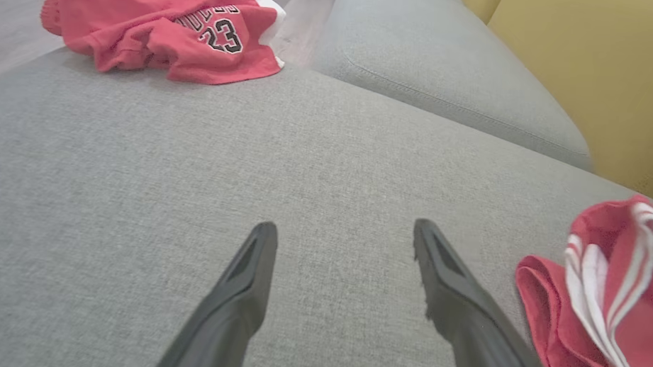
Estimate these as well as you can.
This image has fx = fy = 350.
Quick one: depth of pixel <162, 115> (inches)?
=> 10.0
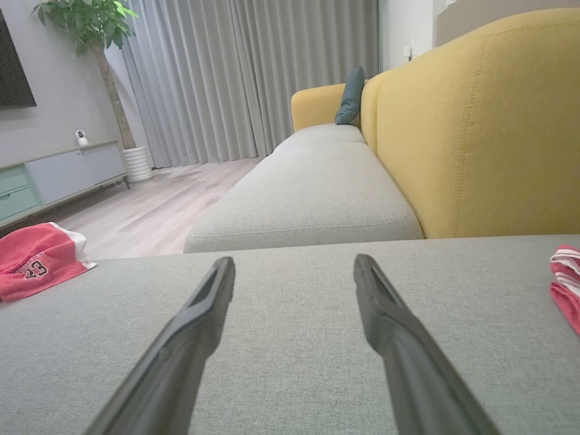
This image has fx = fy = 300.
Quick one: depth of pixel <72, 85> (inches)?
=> 115.0
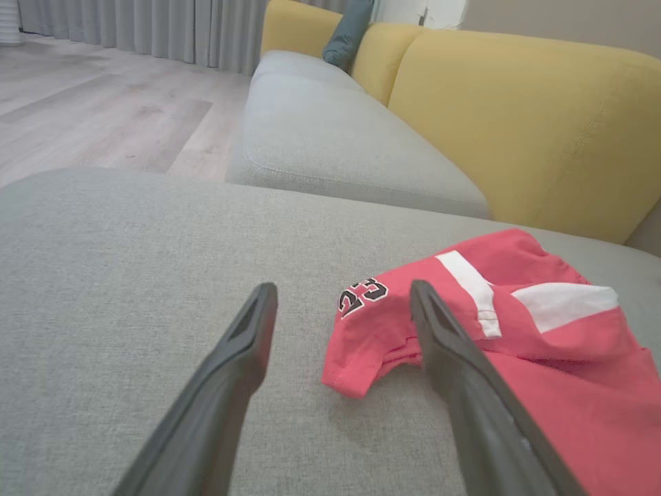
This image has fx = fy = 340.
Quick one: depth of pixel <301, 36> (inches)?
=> 99.1
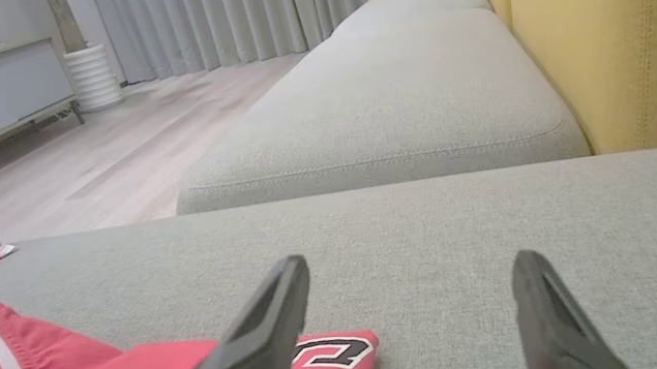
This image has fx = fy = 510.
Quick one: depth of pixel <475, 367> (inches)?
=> 8.7
